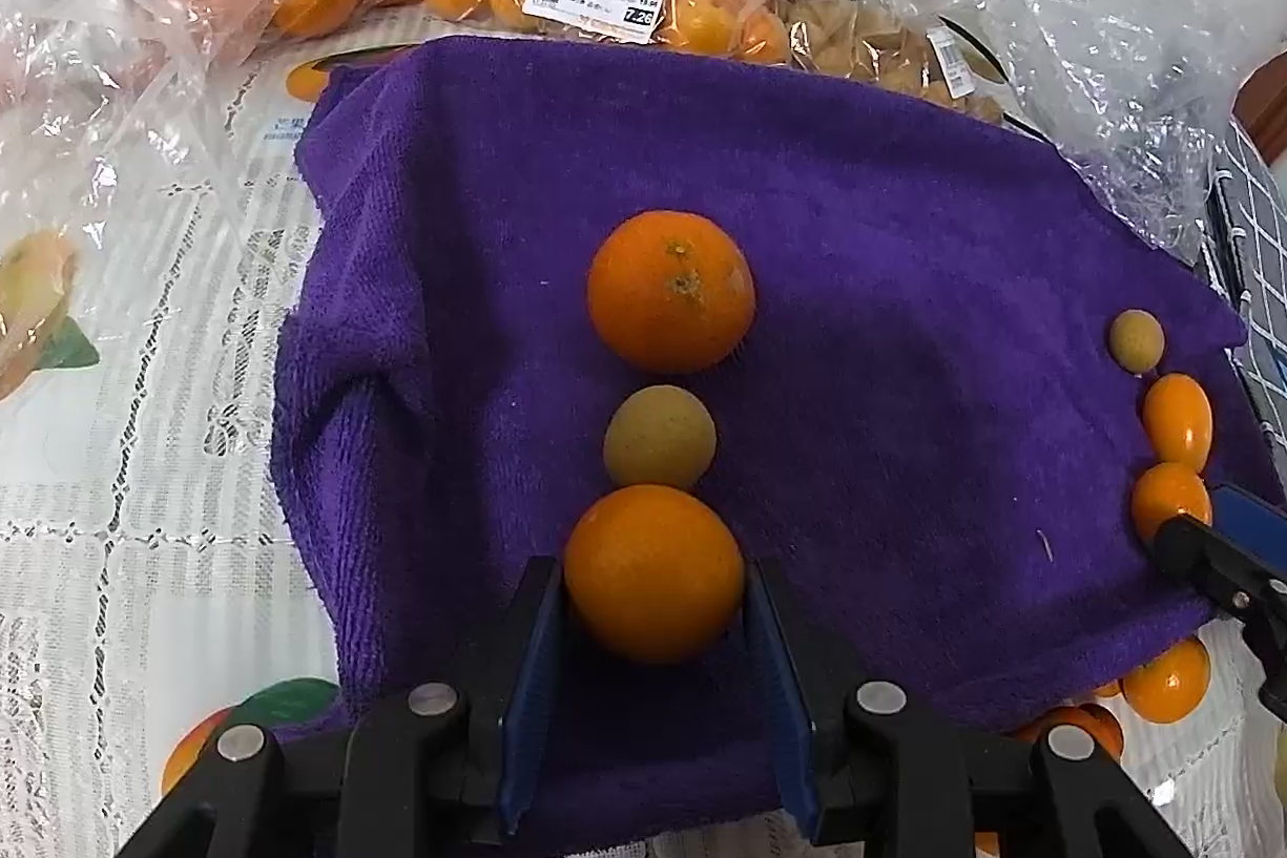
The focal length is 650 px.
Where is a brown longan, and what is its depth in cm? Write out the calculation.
Pixel: (662, 436)
Opposite edges: (605, 434), (717, 440)
Size in pixels = sqrt((717 - 605)^2 + (440 - 434)^2) = 112 px
Actual size: about 2.4 cm
Distance from the camera = focal length * actual size / size in pixels = 650 * 2.4 / 112 = 13.9 cm
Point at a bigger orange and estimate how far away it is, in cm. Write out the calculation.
Pixel: (669, 292)
Opposite edges: (587, 292), (754, 292)
Size in pixels = 754 - 587 = 167 px
Actual size: about 4.0 cm
Distance from the camera = focal length * actual size / size in pixels = 650 * 4.0 / 167 = 15.6 cm
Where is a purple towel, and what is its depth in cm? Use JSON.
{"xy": [875, 315], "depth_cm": 19.7}
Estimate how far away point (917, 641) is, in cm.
14.6
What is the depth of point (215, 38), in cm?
16.1
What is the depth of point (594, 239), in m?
0.184
